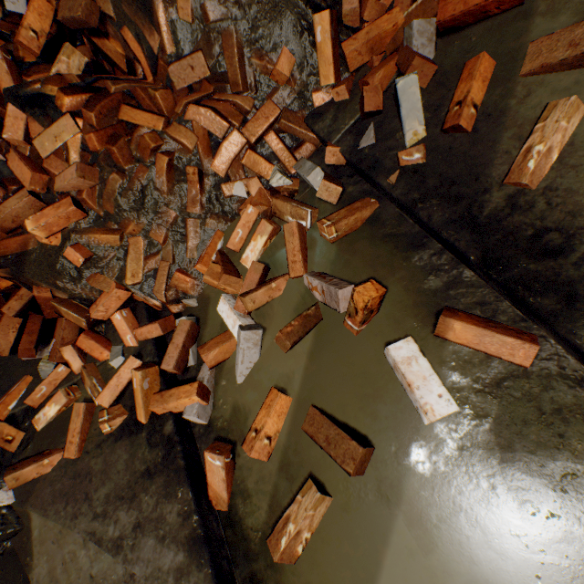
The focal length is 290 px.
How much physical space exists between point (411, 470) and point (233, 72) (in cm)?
227

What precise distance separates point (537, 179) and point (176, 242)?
1.96 metres

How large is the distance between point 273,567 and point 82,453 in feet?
4.45

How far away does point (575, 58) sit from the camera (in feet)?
3.38

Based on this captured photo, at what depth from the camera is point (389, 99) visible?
5.06ft

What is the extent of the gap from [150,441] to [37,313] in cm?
161

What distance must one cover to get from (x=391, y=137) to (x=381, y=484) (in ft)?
5.20

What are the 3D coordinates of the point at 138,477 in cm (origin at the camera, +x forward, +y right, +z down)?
(160, -84, 102)

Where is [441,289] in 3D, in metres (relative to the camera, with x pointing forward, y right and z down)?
(1.27, 0.65, -0.01)

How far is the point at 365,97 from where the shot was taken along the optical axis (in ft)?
4.88

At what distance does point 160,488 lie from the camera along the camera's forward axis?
1.52 meters

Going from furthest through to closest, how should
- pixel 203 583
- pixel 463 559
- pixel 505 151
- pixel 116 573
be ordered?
pixel 116 573
pixel 203 583
pixel 505 151
pixel 463 559

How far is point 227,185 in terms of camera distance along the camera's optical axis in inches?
75.6

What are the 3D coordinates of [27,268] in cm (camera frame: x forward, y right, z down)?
(194, -176, -15)

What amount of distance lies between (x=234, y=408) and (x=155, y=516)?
2.08 feet

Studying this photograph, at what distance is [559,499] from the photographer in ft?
2.99

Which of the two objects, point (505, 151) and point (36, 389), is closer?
point (505, 151)

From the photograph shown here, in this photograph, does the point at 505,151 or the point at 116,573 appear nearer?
the point at 505,151

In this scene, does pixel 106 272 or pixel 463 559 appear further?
pixel 106 272

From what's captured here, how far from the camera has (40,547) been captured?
1.67m

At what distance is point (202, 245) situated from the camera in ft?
6.72

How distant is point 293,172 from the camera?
1907 millimetres

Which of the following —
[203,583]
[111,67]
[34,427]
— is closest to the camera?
[203,583]
